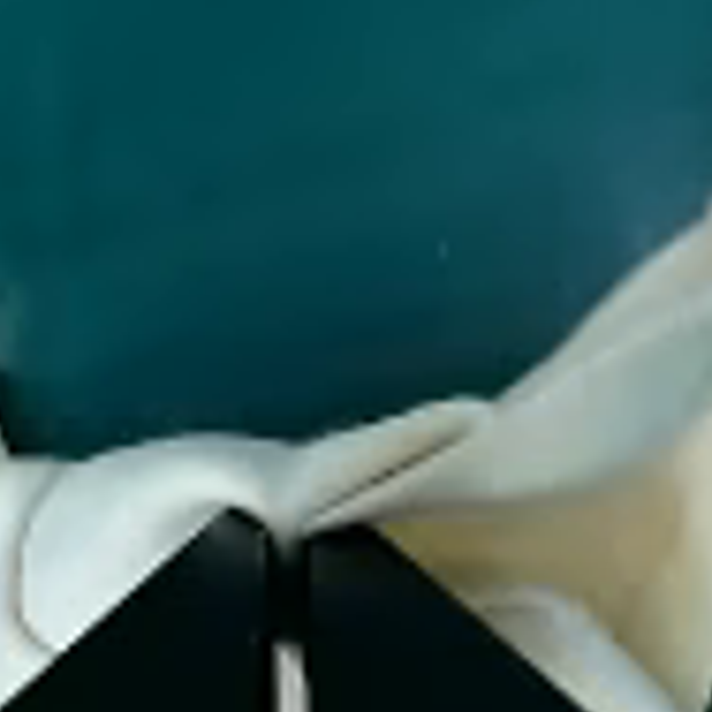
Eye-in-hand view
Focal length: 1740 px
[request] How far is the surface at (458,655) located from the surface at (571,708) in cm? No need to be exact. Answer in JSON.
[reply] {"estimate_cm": 1}
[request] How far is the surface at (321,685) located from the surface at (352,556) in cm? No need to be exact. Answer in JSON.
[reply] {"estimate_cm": 2}
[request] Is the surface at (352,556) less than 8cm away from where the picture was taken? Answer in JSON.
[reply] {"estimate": false}
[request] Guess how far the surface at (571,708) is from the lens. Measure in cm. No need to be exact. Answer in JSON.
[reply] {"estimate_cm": 12}
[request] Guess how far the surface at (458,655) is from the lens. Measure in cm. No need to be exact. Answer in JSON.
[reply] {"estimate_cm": 13}
